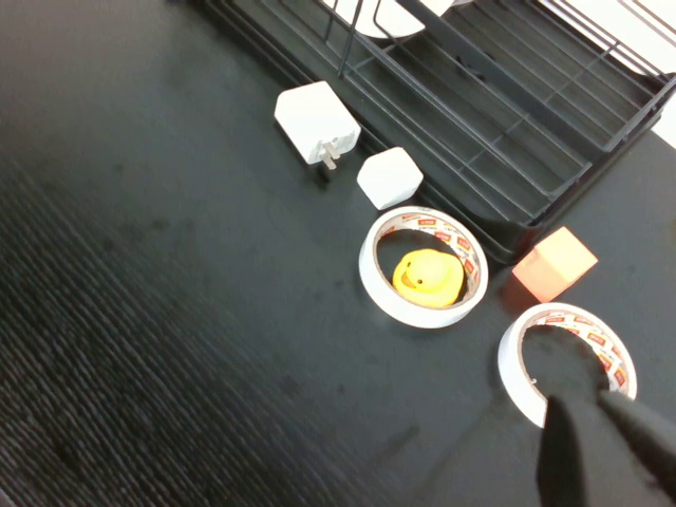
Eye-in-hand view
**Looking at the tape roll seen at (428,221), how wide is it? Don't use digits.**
Four inches.

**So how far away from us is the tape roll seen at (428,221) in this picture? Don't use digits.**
Nineteen inches.

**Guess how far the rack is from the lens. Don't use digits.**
Twenty-two inches.

